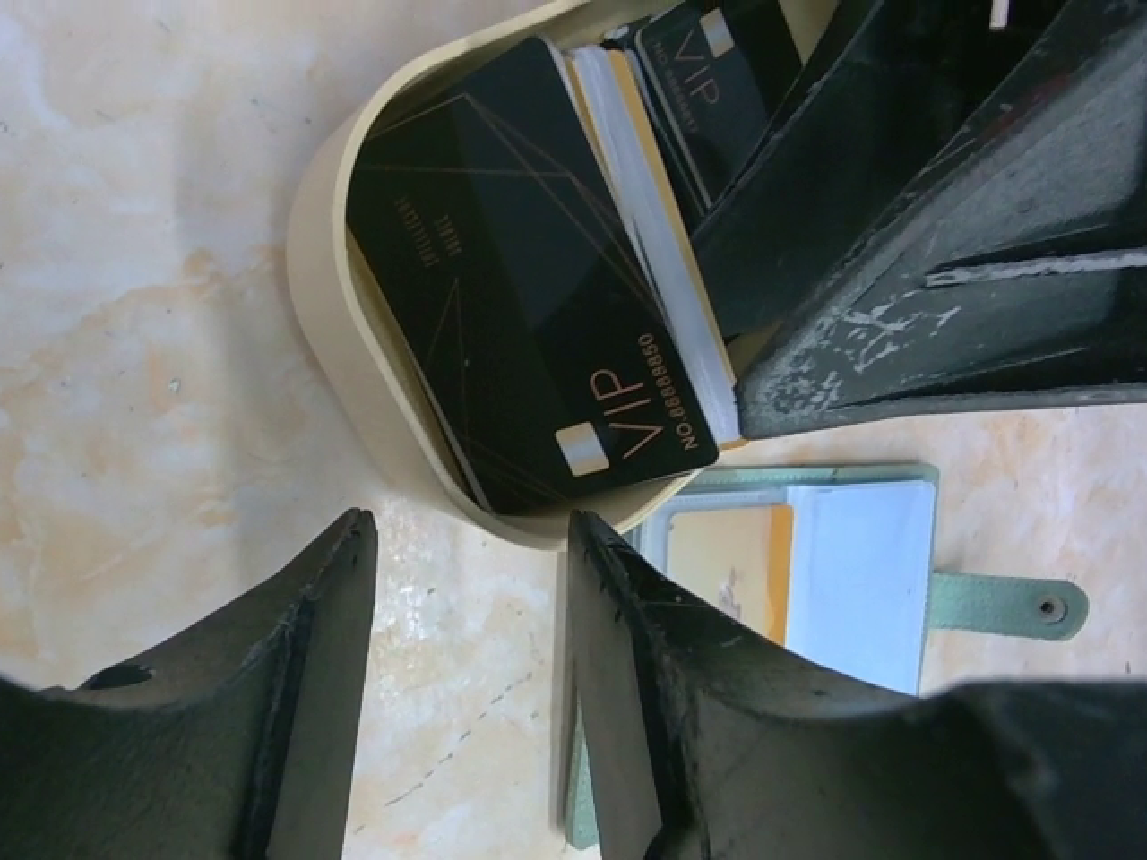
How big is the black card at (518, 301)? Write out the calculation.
Physical size ~ 8.8 cm
Endpoints: (436, 95), (595, 491)
Size in pixels = sqrt((595 - 436)**2 + (491 - 95)**2) = 427 px
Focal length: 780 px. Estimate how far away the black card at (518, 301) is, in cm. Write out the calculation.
Depth = focal length * physical size / size in pixels = 780 * 8.8 / 427 = 16.1 cm
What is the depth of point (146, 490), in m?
0.16
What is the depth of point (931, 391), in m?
0.13
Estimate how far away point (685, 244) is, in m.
0.16
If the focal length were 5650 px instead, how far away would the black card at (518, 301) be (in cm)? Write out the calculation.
Depth = focal length * physical size / size in pixels = 5650 * 8.8 / 427 = 116.4 cm
